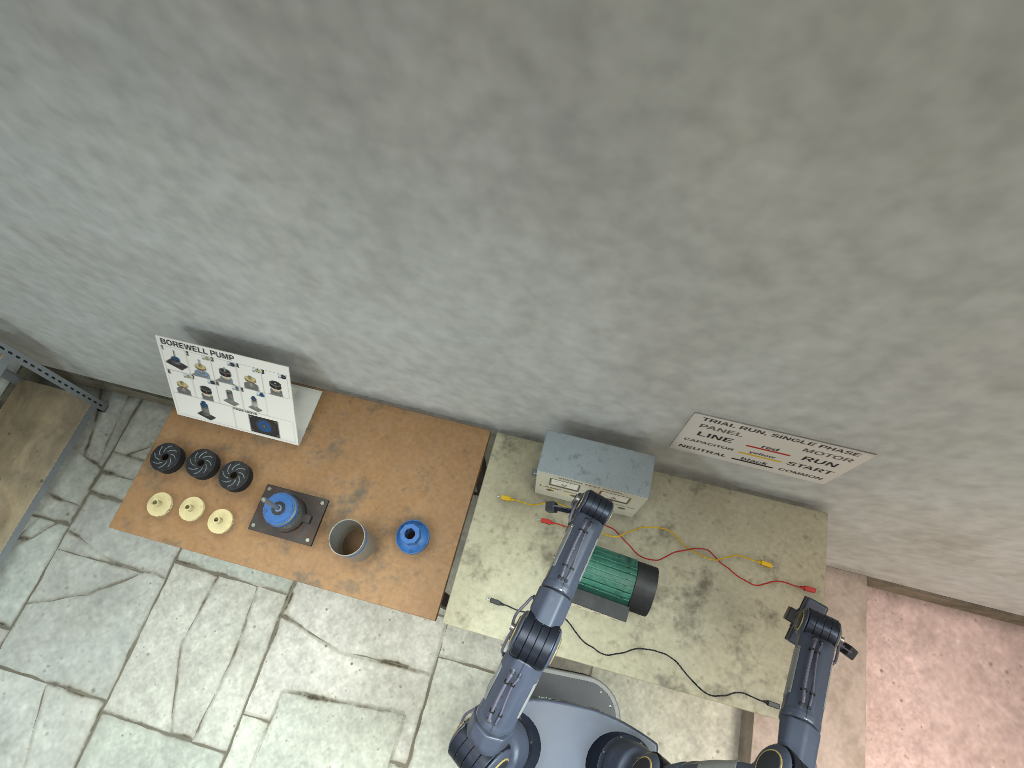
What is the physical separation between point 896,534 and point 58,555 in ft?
10.58

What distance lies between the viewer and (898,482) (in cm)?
145.1

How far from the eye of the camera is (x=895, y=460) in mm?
1348

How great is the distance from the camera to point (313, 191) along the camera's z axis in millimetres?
1004

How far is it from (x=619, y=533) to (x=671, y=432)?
36.7cm

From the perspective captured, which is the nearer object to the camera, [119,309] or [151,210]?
[151,210]

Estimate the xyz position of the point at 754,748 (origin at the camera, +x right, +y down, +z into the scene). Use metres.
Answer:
(0.864, 1.298, 2.063)

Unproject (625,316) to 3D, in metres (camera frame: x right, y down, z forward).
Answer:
(0.216, -0.128, 1.102)

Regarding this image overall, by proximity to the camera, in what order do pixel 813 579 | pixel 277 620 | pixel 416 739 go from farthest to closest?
pixel 277 620, pixel 416 739, pixel 813 579

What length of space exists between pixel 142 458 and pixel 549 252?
2.50 metres

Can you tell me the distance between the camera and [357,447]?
71.55 inches

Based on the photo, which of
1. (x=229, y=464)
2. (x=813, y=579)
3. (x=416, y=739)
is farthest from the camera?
(x=416, y=739)

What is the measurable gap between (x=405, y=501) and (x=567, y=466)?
529mm

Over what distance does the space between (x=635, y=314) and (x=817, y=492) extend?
959 mm

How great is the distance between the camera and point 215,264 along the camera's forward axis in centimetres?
134.7

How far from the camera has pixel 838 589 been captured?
89.84 inches

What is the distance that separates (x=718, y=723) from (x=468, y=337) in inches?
73.61

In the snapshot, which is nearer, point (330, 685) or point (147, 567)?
point (330, 685)

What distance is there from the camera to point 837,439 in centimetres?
132.8

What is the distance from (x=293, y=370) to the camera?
6.153ft

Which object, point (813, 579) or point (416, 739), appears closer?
point (813, 579)

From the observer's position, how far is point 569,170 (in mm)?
811

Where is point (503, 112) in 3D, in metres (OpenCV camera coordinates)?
(-0.011, -0.352, 0.752)
